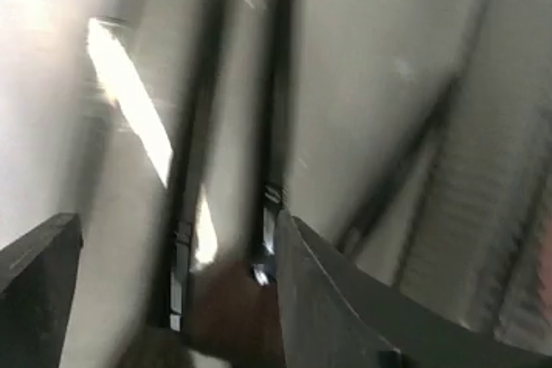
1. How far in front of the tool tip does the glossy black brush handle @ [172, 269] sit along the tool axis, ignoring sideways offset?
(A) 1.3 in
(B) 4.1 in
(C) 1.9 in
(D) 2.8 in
C
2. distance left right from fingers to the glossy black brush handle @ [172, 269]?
left 0.3 in
